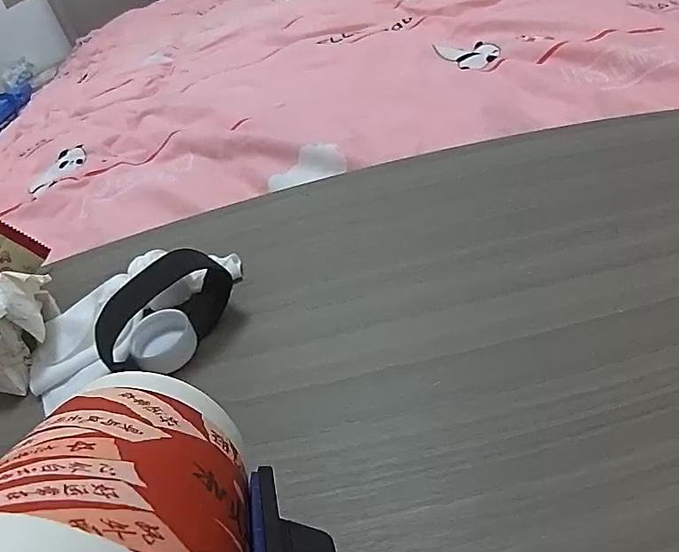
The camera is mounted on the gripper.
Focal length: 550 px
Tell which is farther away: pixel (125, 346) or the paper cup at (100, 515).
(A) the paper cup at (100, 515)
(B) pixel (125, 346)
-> B
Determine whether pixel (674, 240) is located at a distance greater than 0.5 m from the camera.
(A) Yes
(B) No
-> B
